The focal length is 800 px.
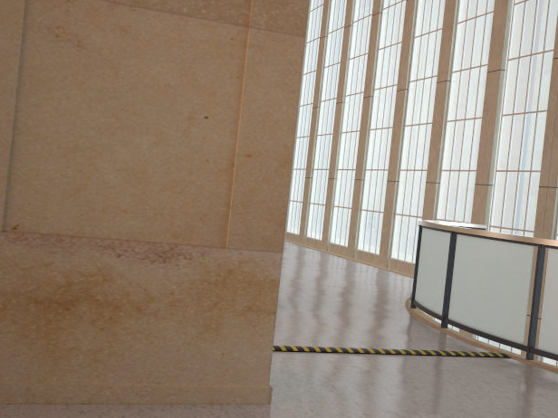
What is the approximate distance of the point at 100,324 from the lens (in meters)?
7.22

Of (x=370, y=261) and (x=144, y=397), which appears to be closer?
(x=144, y=397)

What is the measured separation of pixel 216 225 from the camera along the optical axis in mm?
7511

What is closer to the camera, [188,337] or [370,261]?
[188,337]

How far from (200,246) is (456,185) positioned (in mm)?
19552

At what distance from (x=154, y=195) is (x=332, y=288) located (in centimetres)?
1127

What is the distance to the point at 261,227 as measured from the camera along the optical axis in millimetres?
7605

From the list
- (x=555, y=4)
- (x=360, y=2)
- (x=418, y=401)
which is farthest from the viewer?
(x=360, y=2)

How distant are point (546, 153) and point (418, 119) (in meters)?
8.35

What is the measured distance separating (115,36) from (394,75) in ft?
82.7

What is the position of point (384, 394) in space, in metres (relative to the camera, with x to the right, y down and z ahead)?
(1.13, 1.98, 8.49)

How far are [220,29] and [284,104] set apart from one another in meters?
0.90

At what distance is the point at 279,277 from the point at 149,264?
123cm

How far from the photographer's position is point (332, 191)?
36314mm

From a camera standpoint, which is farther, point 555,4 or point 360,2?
point 360,2

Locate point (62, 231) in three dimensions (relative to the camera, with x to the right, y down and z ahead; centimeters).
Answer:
(-186, 19, 713)

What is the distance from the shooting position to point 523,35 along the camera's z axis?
23.0 m

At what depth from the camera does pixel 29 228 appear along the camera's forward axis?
23.1 feet

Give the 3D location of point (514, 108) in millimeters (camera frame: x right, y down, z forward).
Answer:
(6890, -2967, 23028)

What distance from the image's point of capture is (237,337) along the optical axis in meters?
7.59

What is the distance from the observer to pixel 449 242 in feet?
44.7

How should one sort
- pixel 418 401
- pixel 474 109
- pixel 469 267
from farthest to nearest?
1. pixel 474 109
2. pixel 469 267
3. pixel 418 401

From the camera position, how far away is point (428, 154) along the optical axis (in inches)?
1089
